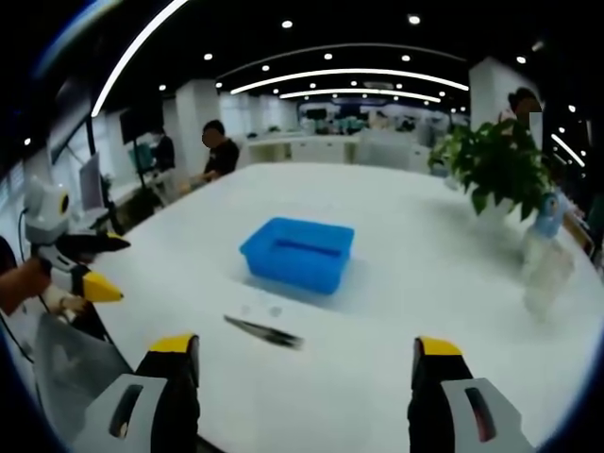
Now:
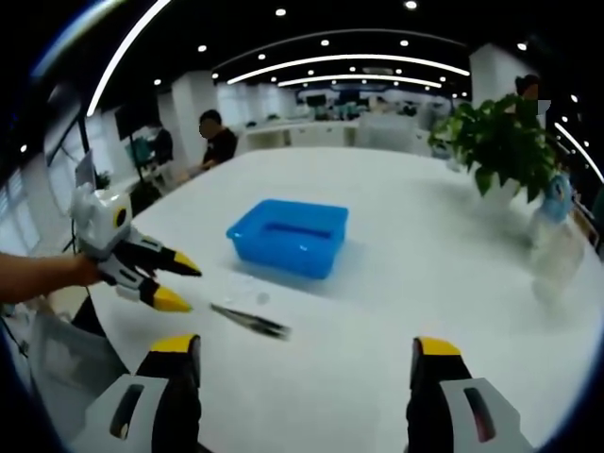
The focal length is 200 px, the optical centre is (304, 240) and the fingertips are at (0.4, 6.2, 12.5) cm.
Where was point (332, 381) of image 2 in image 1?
[341, 386]
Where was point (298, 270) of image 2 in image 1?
[308, 285]
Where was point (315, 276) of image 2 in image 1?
[324, 291]
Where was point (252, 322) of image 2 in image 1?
[266, 333]
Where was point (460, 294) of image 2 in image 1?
[456, 307]
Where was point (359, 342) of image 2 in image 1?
[364, 350]
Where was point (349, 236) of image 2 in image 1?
[354, 253]
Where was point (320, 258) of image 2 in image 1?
[329, 274]
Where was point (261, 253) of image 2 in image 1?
[273, 269]
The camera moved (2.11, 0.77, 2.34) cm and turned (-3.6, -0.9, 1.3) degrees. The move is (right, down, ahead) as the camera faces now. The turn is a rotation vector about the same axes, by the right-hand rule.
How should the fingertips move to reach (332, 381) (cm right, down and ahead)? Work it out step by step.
Match in image 1: (341, 386)
Lens distortion: too large to triangulate
Estimated depth ≈ 16.3 cm
Right of the camera ≈ 2.8 cm
Down from the camera ≈ 14.2 cm
Offset = (right, down, depth) - fingertips = (2.8, 14.2, 16.3) - (0.4, 6.2, 12.5) = (2.4, 8.0, 3.8) cm
Would the fingertips close on that exact spot? no
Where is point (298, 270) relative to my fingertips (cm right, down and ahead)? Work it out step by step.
Match in image 1: (308, 285)
Lens distortion: small
With the camera's turn undone = (308, 285) rotated by (3.6, 0.9, -1.3) degrees = (312, 272)
Parallax in x = 312 - 298 = 14 px
Pixels from centre = 312 - 304 = 8 px
Depth = (focal length * move right - pixels from centre * move ahead) / parallax = (200 * 2.11 - 8 * 2.34) / 14 = (422 - 18.72) / 14 = 403.28 / 14 = 28.8 cm
Right of the camera = (x - centre x) * depth / focal length = (298 - 304) * 28.8 / 200 = -0.9 cm
Down from the camera = (y - centre y) * depth / focal length = (270 - 240) * 28.8 / 200 = 4.3 cm
Offset = (right, down, depth) - fingertips = (-0.9, 4.3, 28.8) - (0.4, 6.2, 12.5) = (-1.3, -1.9, 16.3) cm
Would the fingertips close on that exact spot? no
